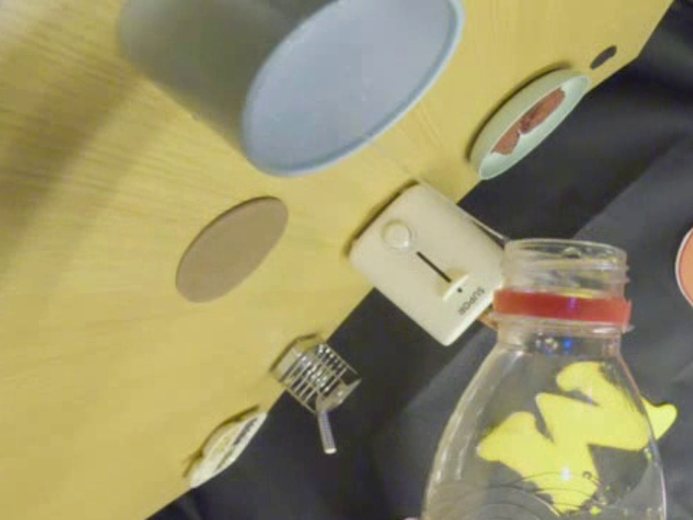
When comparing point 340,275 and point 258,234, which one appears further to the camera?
point 340,275

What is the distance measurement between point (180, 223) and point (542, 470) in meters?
0.224

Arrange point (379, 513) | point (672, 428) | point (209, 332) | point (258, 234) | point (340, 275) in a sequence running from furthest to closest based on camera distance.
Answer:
1. point (379, 513)
2. point (672, 428)
3. point (340, 275)
4. point (209, 332)
5. point (258, 234)

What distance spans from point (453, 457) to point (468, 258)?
0.366 m

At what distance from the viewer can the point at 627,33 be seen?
0.466 m

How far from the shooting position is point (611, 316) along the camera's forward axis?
0.084 m

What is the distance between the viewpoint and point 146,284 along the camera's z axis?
10.20 inches

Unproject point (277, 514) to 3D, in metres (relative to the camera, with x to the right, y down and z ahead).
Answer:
(-0.201, 0.600, 0.891)

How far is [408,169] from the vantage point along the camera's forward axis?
0.436 meters

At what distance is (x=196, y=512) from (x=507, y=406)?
3.770 ft

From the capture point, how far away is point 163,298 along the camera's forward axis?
11.32 inches

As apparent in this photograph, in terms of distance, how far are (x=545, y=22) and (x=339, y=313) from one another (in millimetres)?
542

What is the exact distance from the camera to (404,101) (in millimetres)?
138

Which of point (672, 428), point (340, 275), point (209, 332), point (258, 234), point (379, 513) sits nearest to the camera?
point (258, 234)

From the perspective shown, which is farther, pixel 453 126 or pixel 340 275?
pixel 340 275

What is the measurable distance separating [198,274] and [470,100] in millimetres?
270

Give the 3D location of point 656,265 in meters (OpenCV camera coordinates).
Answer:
(0.526, -0.006, 0.691)

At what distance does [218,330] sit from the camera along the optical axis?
1.330 feet

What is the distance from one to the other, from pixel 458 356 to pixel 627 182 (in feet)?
1.500

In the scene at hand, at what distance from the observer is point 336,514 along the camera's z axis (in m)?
0.852

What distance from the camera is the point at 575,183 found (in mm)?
726

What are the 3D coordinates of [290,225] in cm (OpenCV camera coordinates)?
(-4.3, -3.0, 35.5)

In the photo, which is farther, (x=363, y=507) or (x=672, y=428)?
(x=363, y=507)
